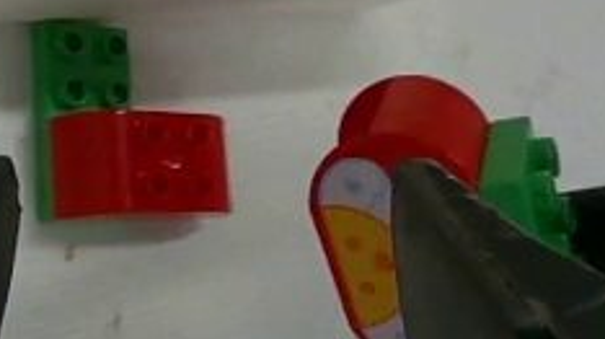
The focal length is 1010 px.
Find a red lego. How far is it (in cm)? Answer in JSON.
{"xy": [127, 164], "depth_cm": 30.3}
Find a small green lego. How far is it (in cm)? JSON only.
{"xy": [81, 55], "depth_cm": 32.1}
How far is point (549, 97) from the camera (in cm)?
49.1
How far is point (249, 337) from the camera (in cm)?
34.9
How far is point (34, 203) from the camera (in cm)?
31.1
